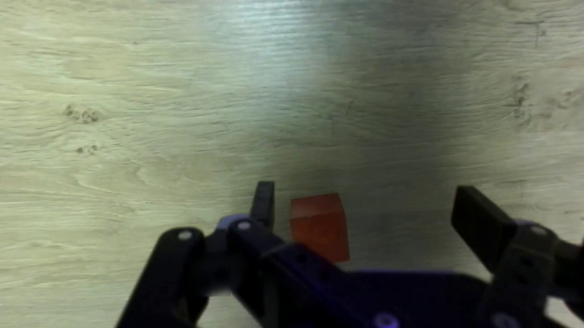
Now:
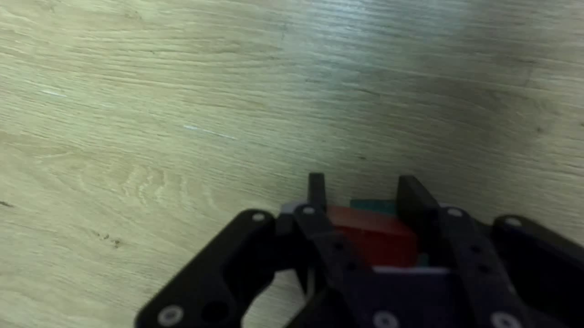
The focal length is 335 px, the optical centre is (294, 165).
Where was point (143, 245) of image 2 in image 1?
out of view
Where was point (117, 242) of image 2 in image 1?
out of view
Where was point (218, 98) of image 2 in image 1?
hidden
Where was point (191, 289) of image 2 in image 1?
on the gripper
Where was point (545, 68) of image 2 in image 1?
[527, 184]
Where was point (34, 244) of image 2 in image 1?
out of view
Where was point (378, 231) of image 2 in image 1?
moved
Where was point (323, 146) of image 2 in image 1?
hidden
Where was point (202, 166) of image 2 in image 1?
hidden
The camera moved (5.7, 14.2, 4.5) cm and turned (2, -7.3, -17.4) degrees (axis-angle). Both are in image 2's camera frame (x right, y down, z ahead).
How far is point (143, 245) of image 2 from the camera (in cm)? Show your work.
In image 1: out of view, so can't triangulate
Depth ≈ 27.4 cm
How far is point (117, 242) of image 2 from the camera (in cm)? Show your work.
In image 1: out of view, so can't triangulate
Depth ≈ 27.9 cm
